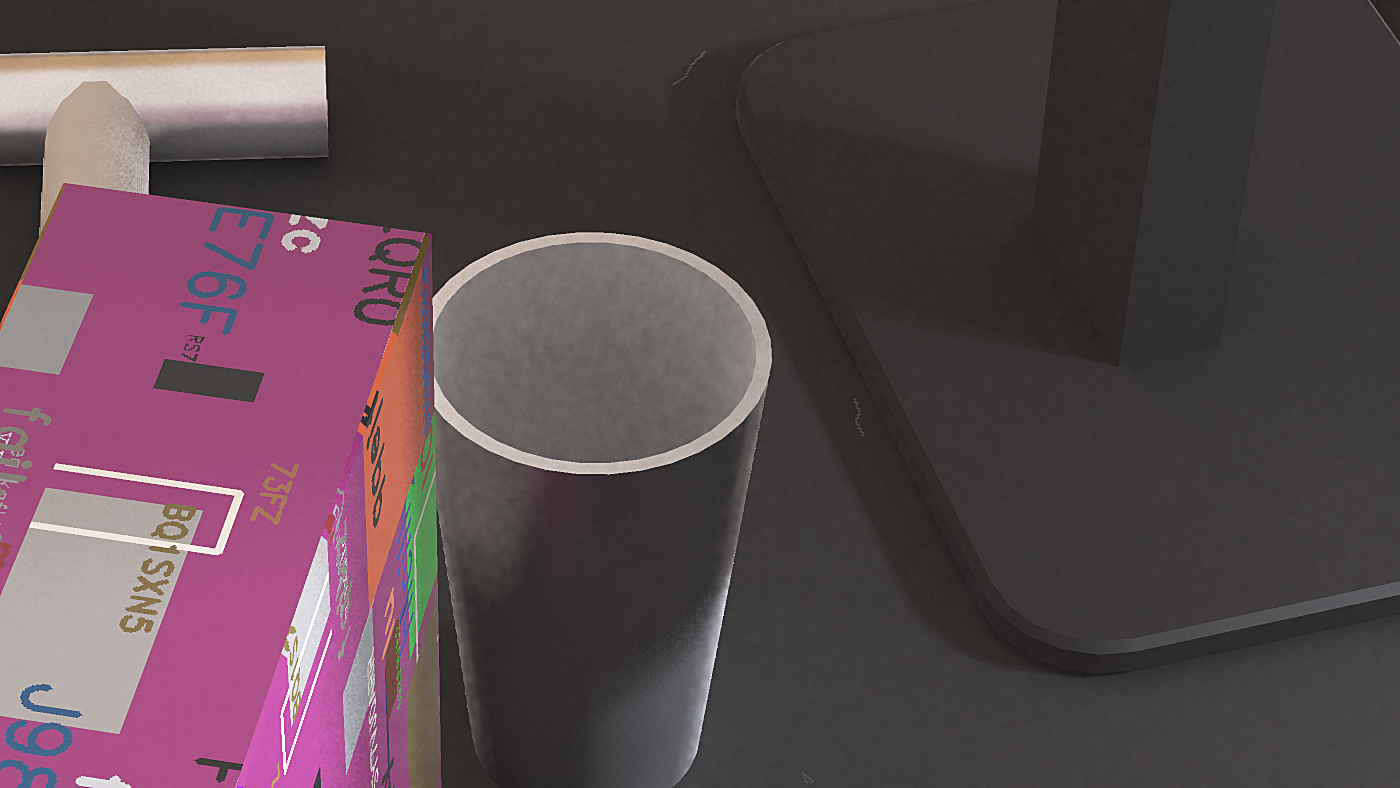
What distance is the cup at (x=592, y=545) from the camera at?
(1) 1385 mm
(2) 2539 mm
(3) 756 mm
(4) 4653 mm
=> 3
So how far is the cup at (x=592, y=545) from the spot at pixel (x=949, y=584)?
(1) 49 mm
(2) 141 mm
(3) 83 mm
(4) 240 mm
=> 2
What's the distance to the spot at pixel (x=871, y=386) from the camera position?
(1) 914 mm
(2) 3036 mm
(3) 1666 mm
=> 1
